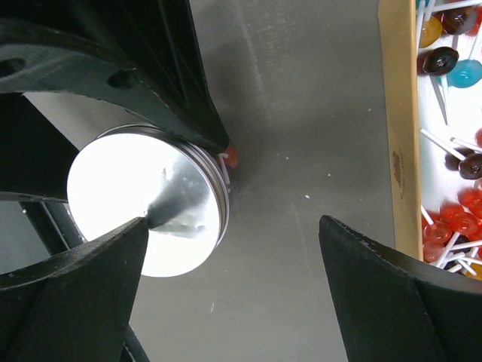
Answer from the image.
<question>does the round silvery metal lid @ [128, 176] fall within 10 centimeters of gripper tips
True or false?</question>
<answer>true</answer>
